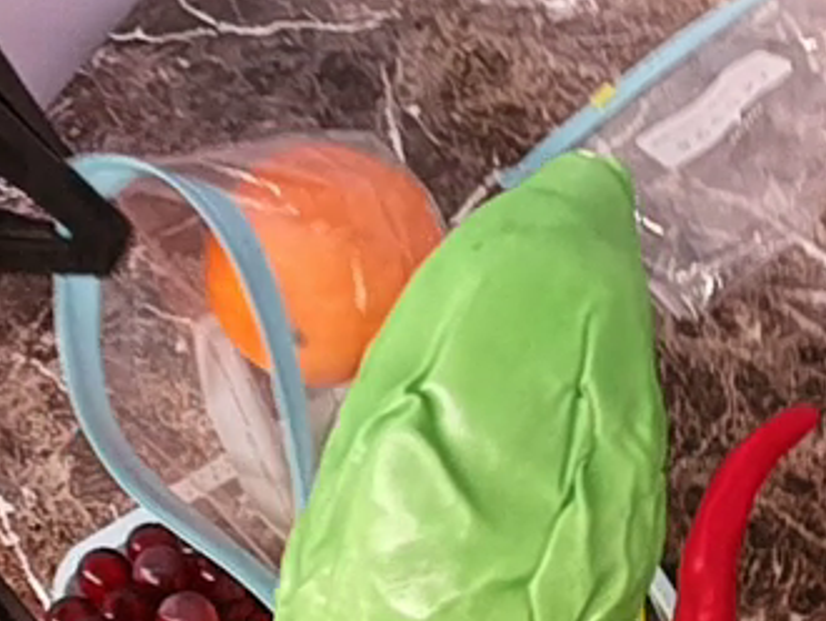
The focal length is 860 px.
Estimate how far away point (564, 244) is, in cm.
8.2
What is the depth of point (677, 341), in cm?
35.8
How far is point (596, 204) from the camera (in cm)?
8.9
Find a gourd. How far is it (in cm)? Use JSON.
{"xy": [471, 479], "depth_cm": 7.3}
